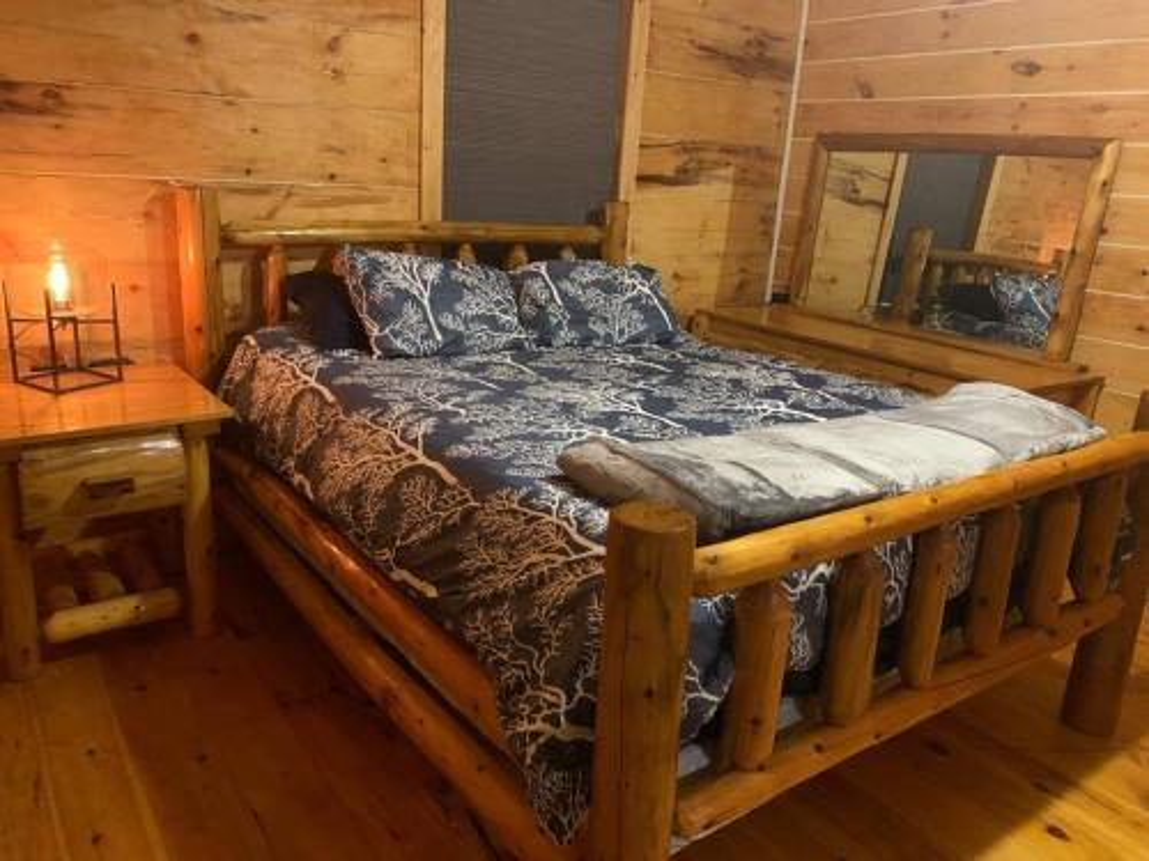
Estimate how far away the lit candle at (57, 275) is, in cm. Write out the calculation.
Endpoints: (59, 243), (58, 308)
Real span ~ 15.5 cm
Apparent span = sqrt((59 - 58)**2 + (308 - 243)**2) = 65 px
Focal length ~ 870 px
Distance = focal length * real span / apparent span = 870 * 15.5 / 65 = 207.5 cm
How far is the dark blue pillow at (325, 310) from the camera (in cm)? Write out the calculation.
Endpoints: (304, 271), (338, 350)
Real span ~ 23.0 cm
Apparent span = sqrt((338 - 304)**2 + (350 - 271)**2) = 86 px
Distance = focal length * real span / apparent span = 870 * 23.0 / 86 = 232.7 cm
